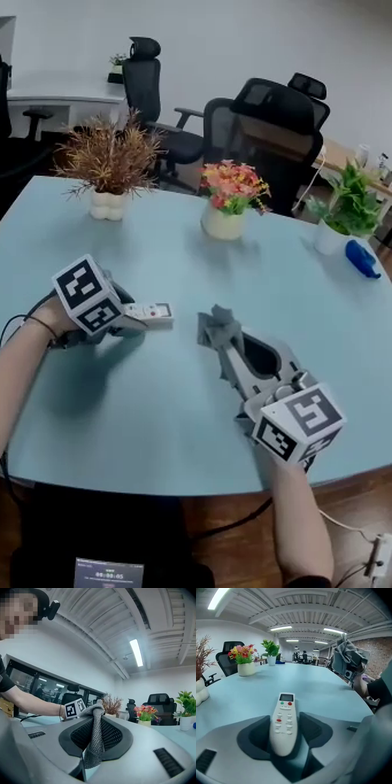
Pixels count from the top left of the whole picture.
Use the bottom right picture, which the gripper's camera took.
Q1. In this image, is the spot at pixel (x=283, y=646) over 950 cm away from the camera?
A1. no

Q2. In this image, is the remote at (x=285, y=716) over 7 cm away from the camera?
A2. yes

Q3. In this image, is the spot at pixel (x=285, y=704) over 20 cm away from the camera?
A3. no

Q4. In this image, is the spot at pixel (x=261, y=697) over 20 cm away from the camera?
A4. no

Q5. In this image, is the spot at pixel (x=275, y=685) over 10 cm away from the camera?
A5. yes

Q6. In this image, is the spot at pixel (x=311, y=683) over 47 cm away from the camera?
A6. no

